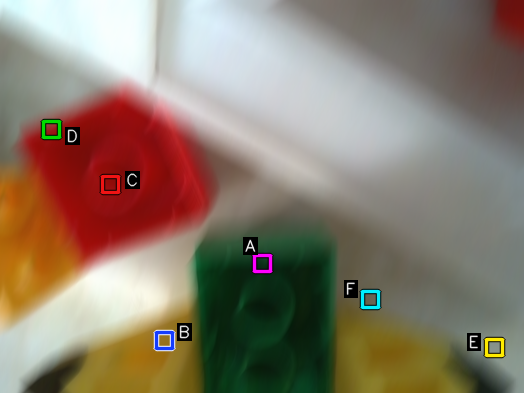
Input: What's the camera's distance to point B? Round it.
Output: 0.07 m
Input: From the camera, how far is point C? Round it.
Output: 0.07 m
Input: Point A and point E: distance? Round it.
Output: 0.08 m
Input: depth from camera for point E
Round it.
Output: 0.10 m
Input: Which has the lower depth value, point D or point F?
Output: Point D
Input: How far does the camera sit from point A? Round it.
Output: 0.08 m
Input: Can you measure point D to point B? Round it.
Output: 0.05 m
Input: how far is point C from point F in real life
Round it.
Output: 0.08 m
